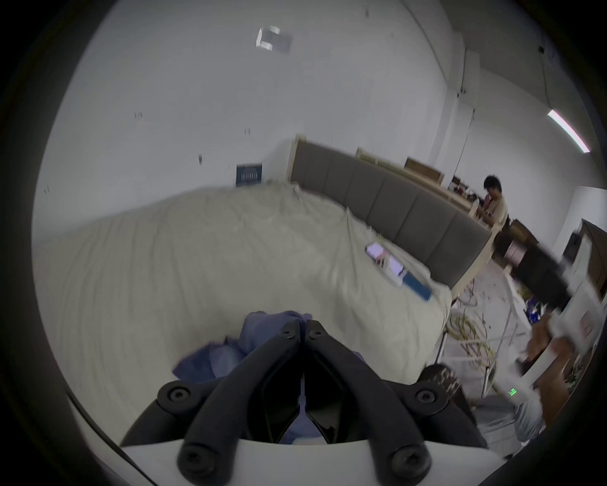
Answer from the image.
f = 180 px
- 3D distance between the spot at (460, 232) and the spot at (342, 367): 27.5 inches.
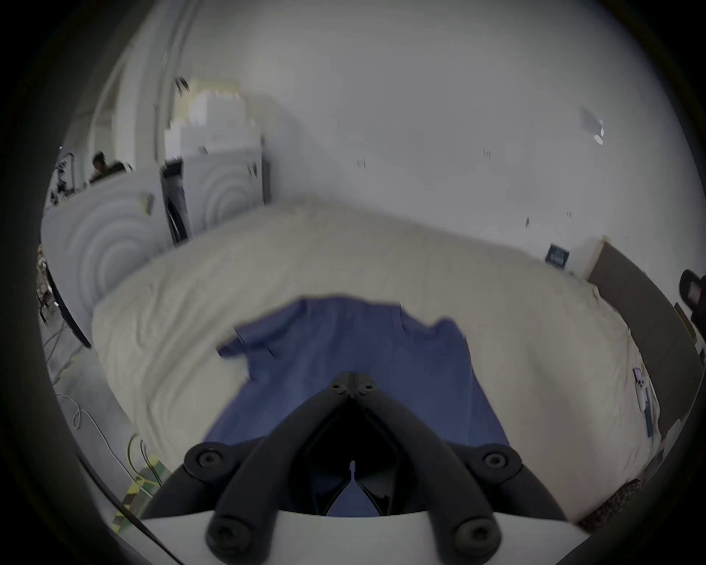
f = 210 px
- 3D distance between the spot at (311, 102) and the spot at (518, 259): 55.3 inches.
